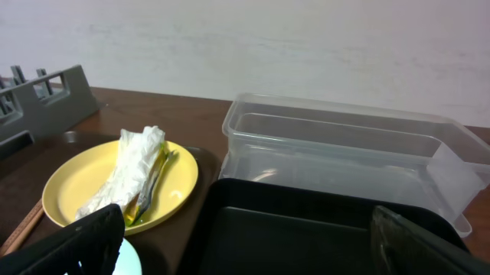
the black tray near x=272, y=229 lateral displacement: 3 cm to the right
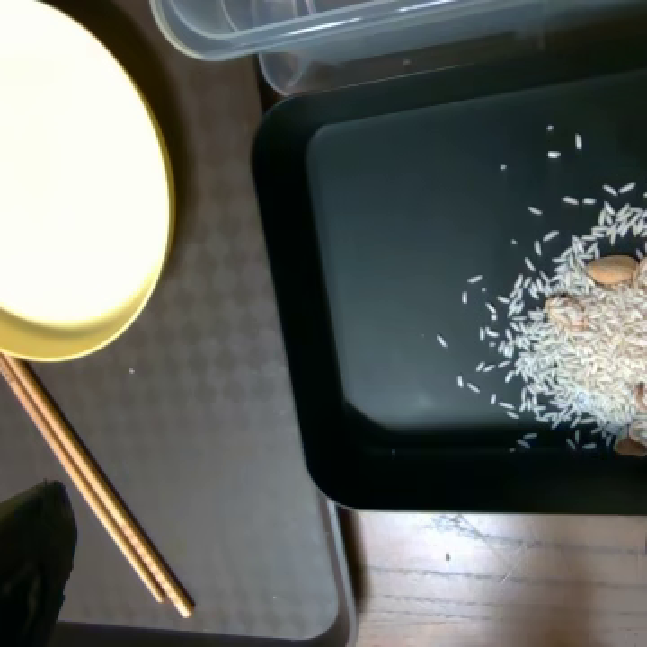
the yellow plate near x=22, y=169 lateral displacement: 18 cm to the left
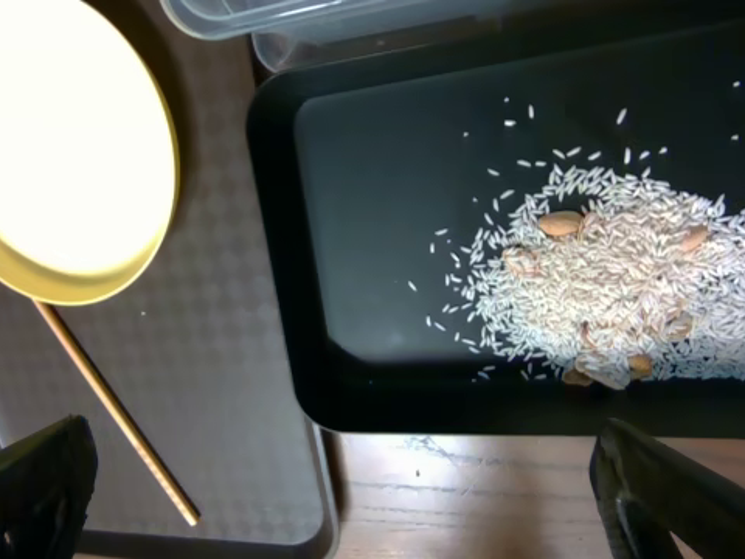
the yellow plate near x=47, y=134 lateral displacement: 18 cm to the left
